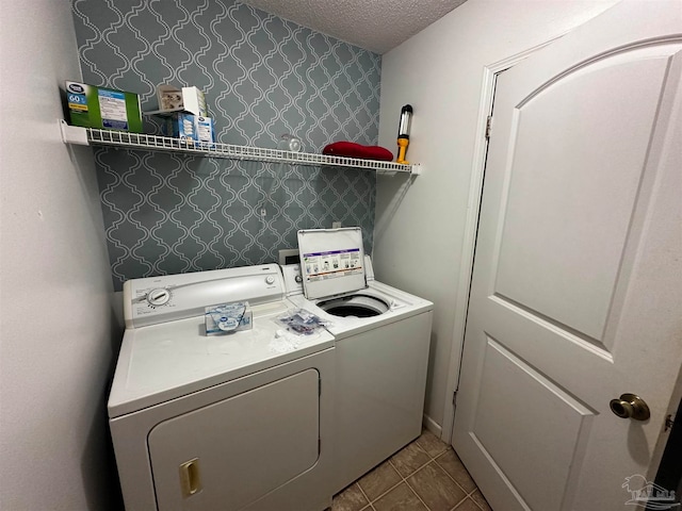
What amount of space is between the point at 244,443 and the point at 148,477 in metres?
0.30

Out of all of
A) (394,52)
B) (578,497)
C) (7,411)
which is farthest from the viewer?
(394,52)

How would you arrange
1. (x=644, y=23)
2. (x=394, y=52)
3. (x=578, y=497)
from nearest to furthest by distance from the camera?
(x=644, y=23) → (x=578, y=497) → (x=394, y=52)

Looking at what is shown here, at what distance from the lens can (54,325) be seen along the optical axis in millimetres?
732

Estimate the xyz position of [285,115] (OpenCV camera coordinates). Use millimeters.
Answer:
(-344, -863, 1723)

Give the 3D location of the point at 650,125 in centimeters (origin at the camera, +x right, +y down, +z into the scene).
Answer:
(86, -36, 78)

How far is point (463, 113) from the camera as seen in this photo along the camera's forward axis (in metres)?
1.50

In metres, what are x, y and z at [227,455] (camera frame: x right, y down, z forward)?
(-0.42, 0.74, 1.03)

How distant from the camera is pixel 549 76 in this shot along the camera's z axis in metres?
1.05

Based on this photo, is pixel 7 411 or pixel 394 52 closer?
pixel 7 411

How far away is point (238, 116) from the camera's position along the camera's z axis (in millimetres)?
1578

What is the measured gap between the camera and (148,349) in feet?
3.57

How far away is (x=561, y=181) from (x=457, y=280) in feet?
2.36

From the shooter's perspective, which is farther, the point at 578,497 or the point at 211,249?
the point at 211,249

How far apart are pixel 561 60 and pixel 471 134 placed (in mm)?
467

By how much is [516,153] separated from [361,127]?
3.77 ft

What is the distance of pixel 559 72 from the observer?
1.02m

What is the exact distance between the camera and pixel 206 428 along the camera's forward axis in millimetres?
965

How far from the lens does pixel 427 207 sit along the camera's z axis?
5.77 ft

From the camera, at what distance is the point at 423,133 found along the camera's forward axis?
5.75ft

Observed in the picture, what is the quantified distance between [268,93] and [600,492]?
7.49 feet

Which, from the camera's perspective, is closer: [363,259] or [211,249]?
[211,249]

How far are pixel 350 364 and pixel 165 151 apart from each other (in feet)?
4.59
